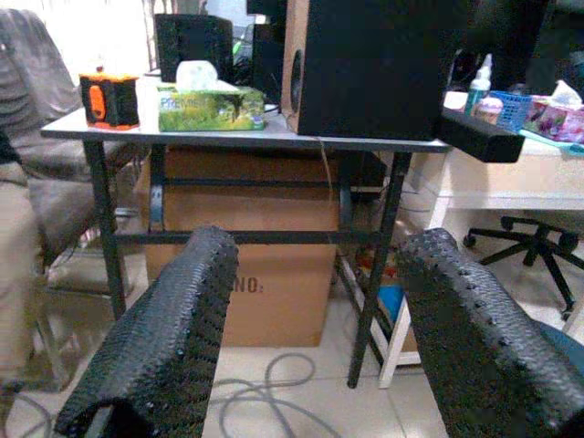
What's the as-the-crow-flies distance from the surface at [399, 29] to the surface at [308, 204]? Roughly is fine.
=> 42 cm
What's the as-the-crow-flies distance from the surface at [470, 201] to the surface at [228, 91]? Roughly is fine.
=> 54 cm
What's the as-the-crow-flies distance from the surface at [39, 259] to the surface at [282, 174]? Roughly is fine.
=> 53 cm
